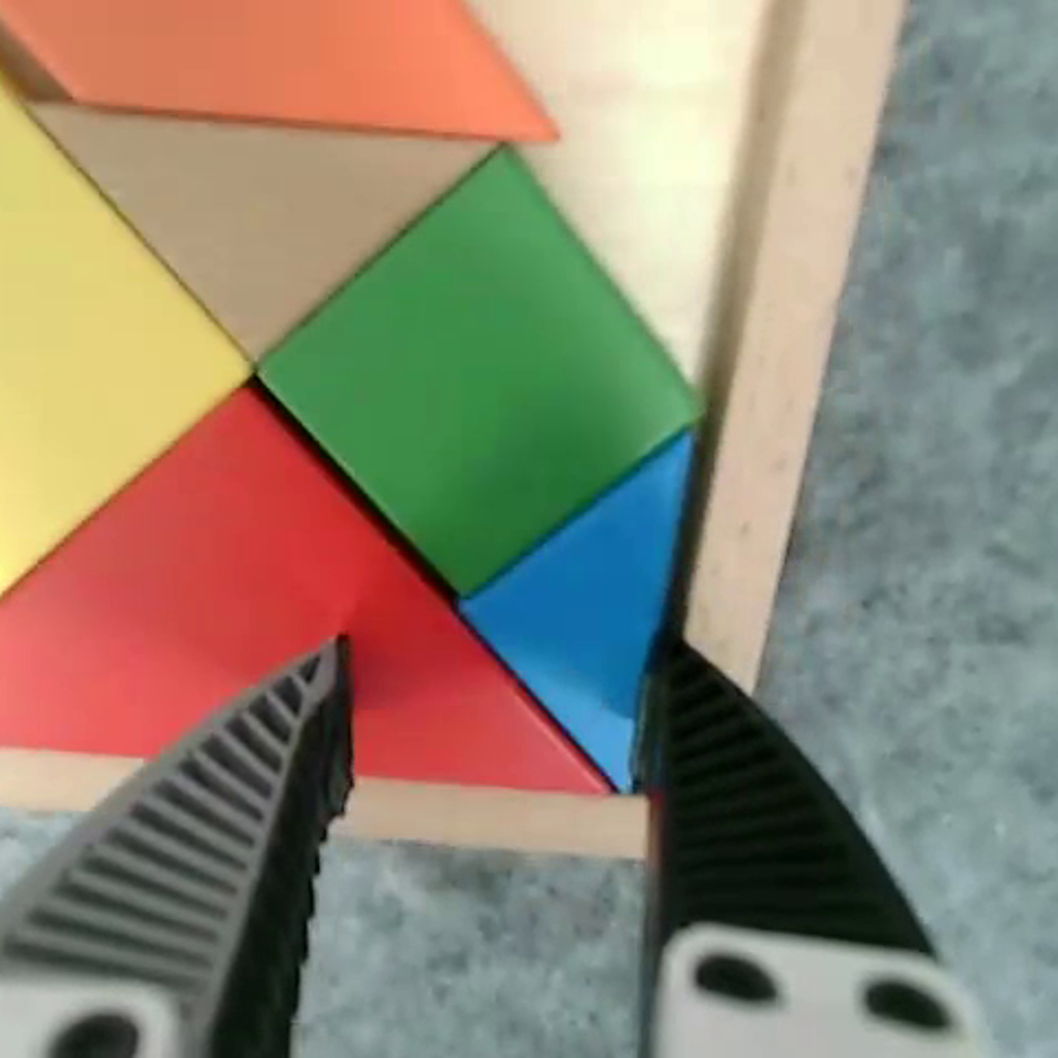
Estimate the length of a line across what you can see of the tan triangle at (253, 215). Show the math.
Actual size: about 2.1 cm
Edges: (242, 348), (262, 124)
Apparent size = sqrt((262 - 242)^2 + (348 - 124)^2) = 225 px
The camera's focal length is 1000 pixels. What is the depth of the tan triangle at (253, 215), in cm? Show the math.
Distance = focal length * actual size / apparent size = 1000 * 2.1 / 225 = 9.3 cm
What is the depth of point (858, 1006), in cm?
6.9
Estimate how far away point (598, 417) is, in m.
0.101
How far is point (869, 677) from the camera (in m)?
0.119
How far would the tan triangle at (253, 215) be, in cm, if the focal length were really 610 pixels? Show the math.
Distance = focal length * actual size / apparent size = 610 * 2.1 / 225 = 5.7 cm
